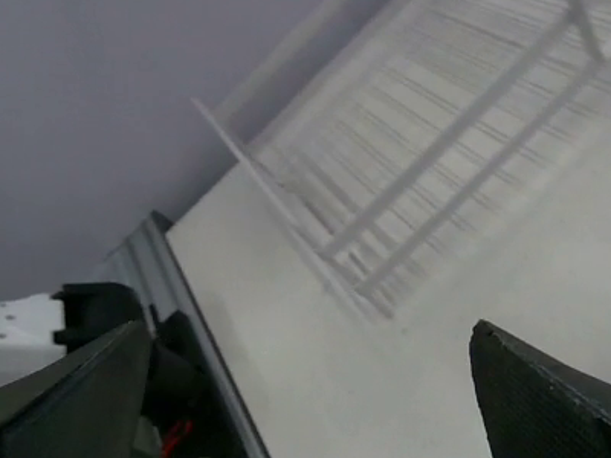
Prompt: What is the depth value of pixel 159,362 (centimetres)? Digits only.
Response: 50.1

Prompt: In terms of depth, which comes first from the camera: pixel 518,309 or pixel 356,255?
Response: pixel 518,309

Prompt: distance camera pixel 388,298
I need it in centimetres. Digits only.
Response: 49.2

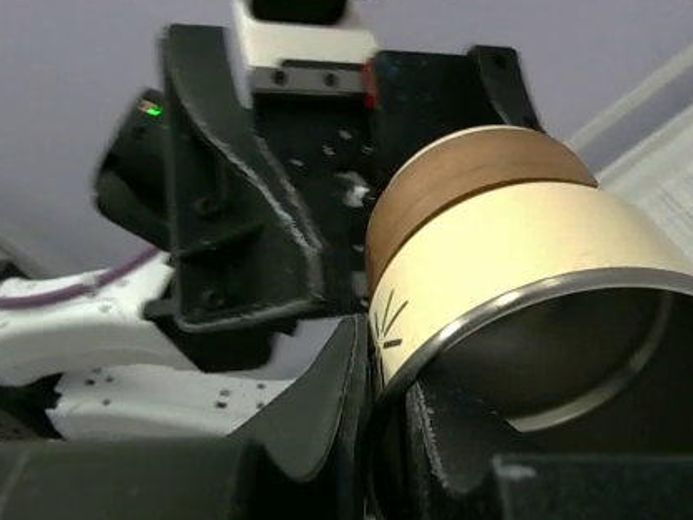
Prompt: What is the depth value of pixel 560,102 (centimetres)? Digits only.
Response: 67.0

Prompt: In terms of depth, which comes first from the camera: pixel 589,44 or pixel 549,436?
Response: pixel 549,436

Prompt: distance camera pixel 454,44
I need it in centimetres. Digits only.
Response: 62.7

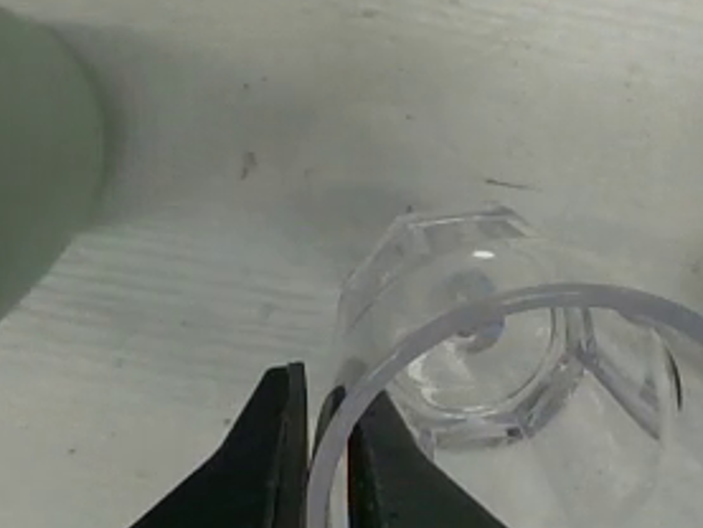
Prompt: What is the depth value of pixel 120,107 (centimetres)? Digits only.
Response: 24.4

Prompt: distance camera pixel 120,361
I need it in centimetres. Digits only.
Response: 25.9

